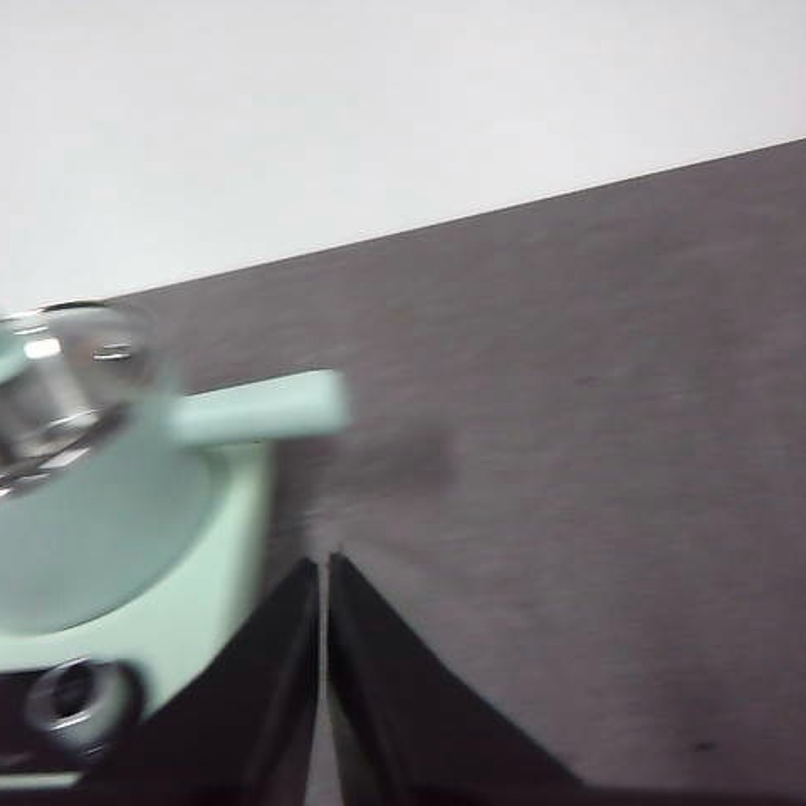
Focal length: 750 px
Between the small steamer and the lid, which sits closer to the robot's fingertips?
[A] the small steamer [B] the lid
A
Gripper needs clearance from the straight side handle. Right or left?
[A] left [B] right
B
